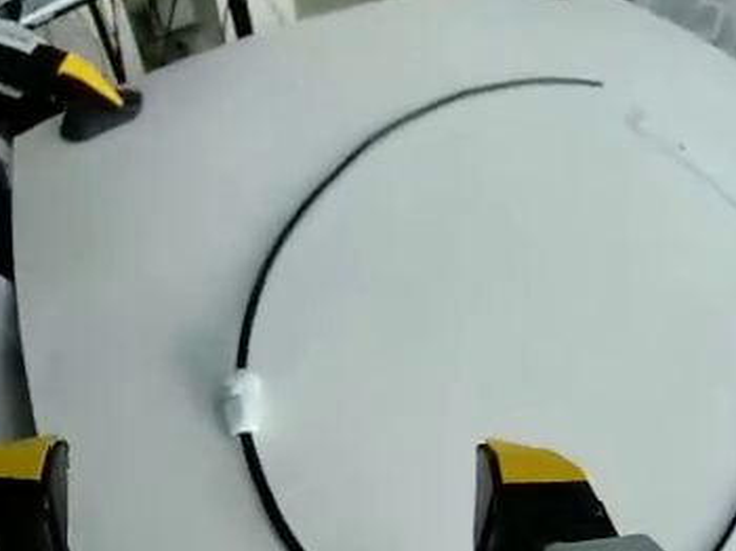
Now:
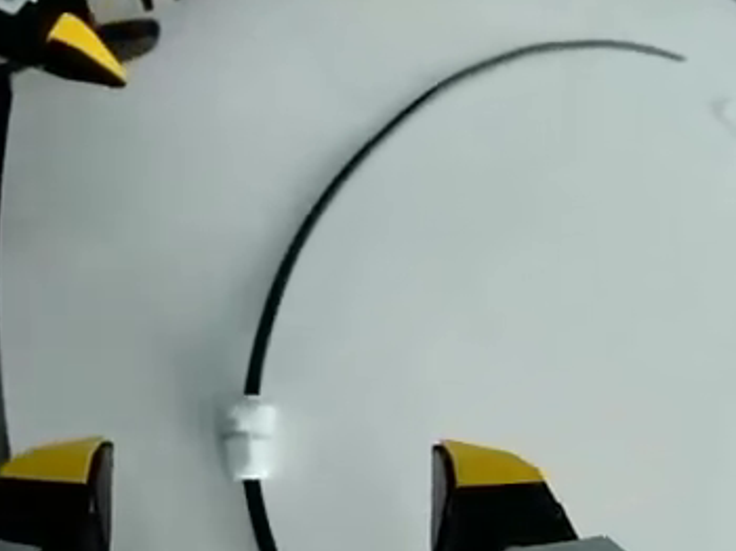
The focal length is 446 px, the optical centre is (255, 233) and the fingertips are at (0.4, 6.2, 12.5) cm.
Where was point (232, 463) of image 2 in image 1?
[229, 422]
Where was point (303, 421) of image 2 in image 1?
[290, 397]
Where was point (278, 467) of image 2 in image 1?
[268, 425]
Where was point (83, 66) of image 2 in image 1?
[90, 95]
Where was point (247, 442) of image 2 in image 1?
[240, 404]
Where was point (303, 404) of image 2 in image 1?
[289, 384]
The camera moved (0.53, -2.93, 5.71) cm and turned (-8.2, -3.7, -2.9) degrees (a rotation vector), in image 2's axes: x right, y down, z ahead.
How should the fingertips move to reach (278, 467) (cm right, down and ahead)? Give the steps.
Same point in image 1: (268, 425)
Lens distortion: too large to triangulate
Depth by eye ≈ 15.9 cm
Right of the camera ≈ 0.9 cm
Down from the camera ≈ 9.3 cm
Offset = (right, down, depth) − fingertips = (0.9, 9.3, 15.9) − (0.4, 6.2, 12.5) = (0.5, 3.1, 3.4) cm
Between the fingers? no
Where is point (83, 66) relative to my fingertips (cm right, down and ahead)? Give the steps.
Same point in image 1: (90, 95)
Lens distortion: too large to triangulate
Depth by eye ≈ 19.7 cm
Right of the camera ≈ -8.5 cm
Down from the camera ≈ -8.3 cm
Offset = (right, down, depth) − fingertips = (-8.5, -8.3, 19.7) − (0.4, 6.2, 12.5) = (-8.9, -14.5, 7.2) cm
Between the fingers? no
